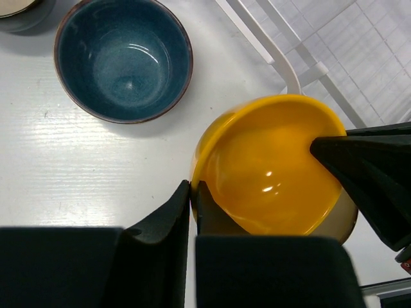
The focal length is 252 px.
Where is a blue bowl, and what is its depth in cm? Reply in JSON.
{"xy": [122, 61], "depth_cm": 31.3}
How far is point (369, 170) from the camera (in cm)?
14.3
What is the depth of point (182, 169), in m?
0.335
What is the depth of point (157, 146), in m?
0.329
